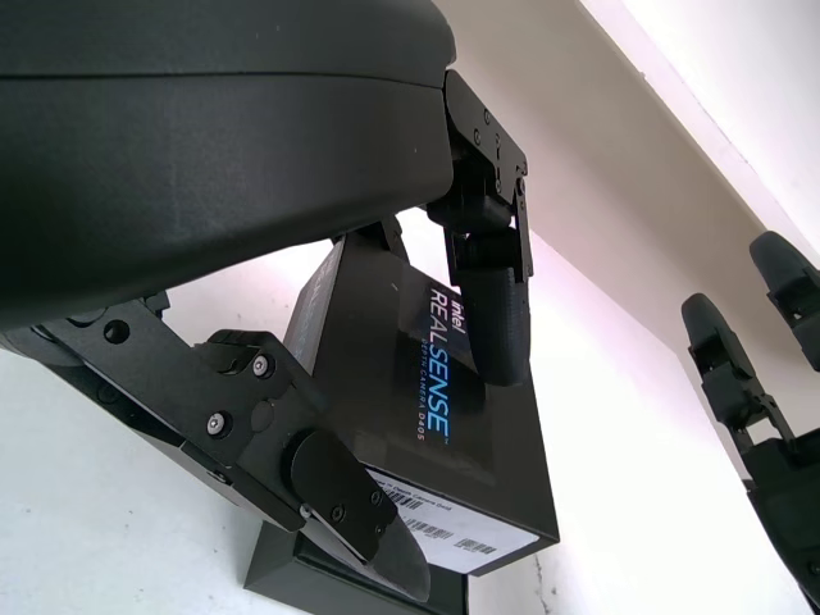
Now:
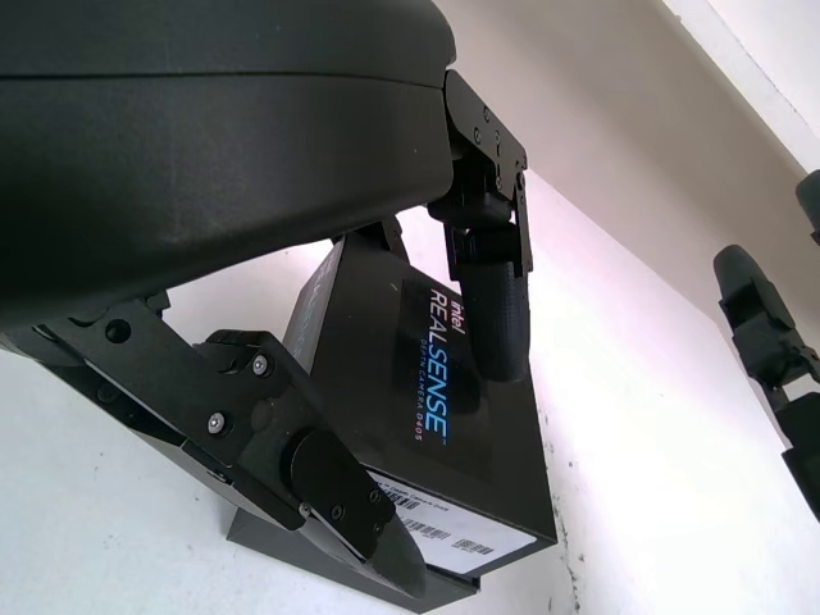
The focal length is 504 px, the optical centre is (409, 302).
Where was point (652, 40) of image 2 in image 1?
[620, 95]
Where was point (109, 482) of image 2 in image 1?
[137, 538]
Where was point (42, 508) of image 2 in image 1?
[80, 566]
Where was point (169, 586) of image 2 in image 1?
out of view
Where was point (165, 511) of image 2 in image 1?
[188, 564]
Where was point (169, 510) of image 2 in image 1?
[192, 562]
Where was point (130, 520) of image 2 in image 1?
[157, 574]
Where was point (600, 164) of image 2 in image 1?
[571, 204]
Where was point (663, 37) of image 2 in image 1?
[629, 93]
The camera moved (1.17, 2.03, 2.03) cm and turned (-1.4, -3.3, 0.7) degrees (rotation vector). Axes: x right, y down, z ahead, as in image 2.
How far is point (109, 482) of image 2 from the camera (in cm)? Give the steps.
In image 1: (137, 538)
Lens distortion: small
With the camera's turn undone = (137, 538) rotated by (1.4, 3.3, -0.7) degrees = (179, 520)
Parallax in x = 179 - 109 = 70 px
Pixels from centre = 179 - 409 = -230 px
Depth = (focal length × move right - pixels from centre × move ahead) / parallax = (504 × 1.17 - (-230) × 2.03) / 70 = (589.68 - (-466.9)) / 70 = 1056.58 / 70 = 15.1 cm
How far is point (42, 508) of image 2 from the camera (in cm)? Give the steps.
In image 1: (80, 566)
Lens distortion: small
With the camera's turn undone = (80, 566) rotated by (1.4, 3.3, -0.7) degrees = (127, 545)
Parallax in x = 127 - 42 = 85 px
Pixels from centre = 127 - 409 = -282 px
Depth = (focal length × move right - pixels from centre × move ahead) / parallax = (504 × 1.17 - (-282) × 2.03) / 85 = (589.68 - (-572.46)) / 85 = 1162.14 / 85 = 13.7 cm
